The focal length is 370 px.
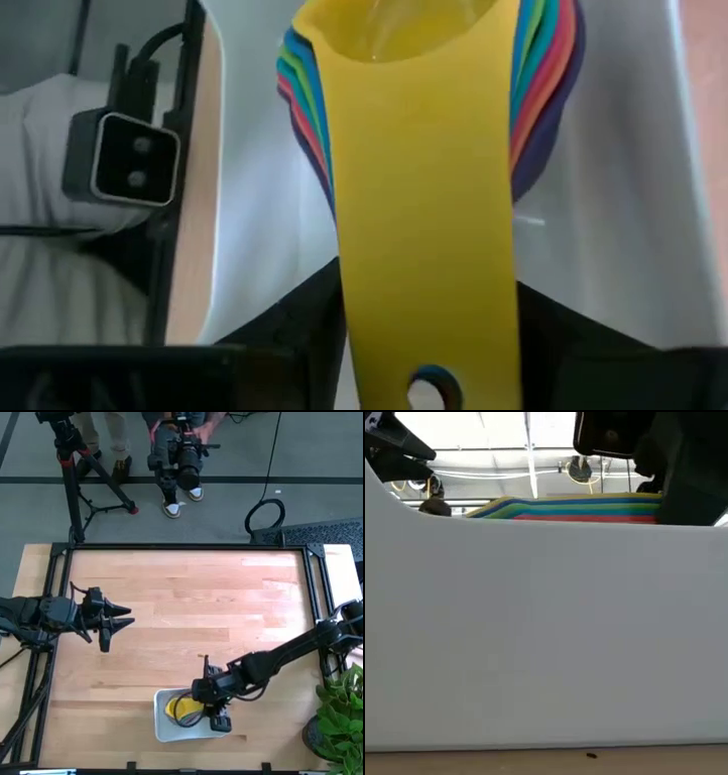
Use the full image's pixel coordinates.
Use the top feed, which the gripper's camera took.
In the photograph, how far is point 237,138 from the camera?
0.511 feet

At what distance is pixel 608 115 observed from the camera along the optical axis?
145mm

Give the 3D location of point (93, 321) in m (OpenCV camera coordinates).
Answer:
(-0.399, 0.167, 0.534)

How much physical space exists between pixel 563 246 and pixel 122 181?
211 millimetres

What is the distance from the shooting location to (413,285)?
2.75 inches

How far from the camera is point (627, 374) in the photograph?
4.5 cm

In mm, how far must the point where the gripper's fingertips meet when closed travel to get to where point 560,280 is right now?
76

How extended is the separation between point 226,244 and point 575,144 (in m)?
0.150

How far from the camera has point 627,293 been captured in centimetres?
13.6

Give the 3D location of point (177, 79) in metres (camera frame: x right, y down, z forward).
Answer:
(-0.115, -0.079, 0.225)

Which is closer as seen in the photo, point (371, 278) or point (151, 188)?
point (371, 278)

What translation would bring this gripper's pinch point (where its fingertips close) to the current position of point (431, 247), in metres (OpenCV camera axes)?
(0.002, -0.011, -0.041)

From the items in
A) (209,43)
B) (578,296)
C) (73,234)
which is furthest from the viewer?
(73,234)

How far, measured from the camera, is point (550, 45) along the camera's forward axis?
77 mm

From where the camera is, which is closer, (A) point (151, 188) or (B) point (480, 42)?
(B) point (480, 42)

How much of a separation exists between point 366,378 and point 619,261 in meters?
0.117

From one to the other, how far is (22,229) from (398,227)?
69.2 cm

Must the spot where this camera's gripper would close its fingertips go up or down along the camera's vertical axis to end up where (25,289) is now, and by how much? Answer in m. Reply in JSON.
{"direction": "down", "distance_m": 0.093}

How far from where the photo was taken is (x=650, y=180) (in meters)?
0.137

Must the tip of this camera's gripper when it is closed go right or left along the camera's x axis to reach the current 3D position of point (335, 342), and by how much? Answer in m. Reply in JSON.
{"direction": "left", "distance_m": 0.017}

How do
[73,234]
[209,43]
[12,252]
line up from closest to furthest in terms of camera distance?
[209,43] → [12,252] → [73,234]

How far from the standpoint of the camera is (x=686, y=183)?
13.3 centimetres

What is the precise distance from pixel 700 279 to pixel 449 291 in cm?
11.9

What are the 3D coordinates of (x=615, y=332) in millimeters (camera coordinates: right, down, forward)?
(42, 21, 61)

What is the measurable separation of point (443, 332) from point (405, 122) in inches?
1.58

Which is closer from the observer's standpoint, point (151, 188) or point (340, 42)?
point (340, 42)

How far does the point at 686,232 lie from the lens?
132 mm
